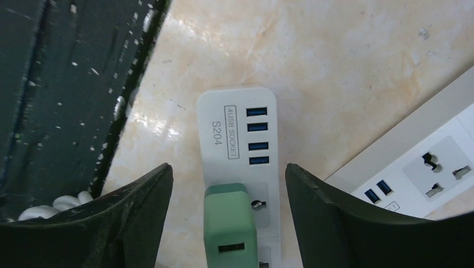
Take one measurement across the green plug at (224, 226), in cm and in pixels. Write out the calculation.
Actual span ≈ 2.5 cm
Edges: (204, 228), (255, 224)
Span in the image = sqrt((255 - 204)^2 + (228 - 224)^2) = 51 px
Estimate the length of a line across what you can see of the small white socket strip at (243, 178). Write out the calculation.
Actual span ≈ 4.7 cm
Edges: (204, 180), (278, 177)
Span in the image = sqrt((278 - 204)^2 + (180 - 177)^2) = 74 px
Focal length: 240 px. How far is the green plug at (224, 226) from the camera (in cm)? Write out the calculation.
Depth = focal length * actual span / span in the image = 240 * 2.5 / 51 = 11.8 cm
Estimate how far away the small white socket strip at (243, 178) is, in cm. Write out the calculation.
Depth = focal length * actual span / span in the image = 240 * 4.7 / 74 = 15.2 cm
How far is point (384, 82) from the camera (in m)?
0.173
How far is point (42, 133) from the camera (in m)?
0.173
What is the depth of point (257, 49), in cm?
16.6
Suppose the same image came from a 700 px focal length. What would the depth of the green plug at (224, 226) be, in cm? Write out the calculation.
Depth = focal length * actual span / span in the image = 700 * 2.5 / 51 = 34.3 cm
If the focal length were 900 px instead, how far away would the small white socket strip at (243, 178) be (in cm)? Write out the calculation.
Depth = focal length * actual span / span in the image = 900 * 4.7 / 74 = 57.2 cm
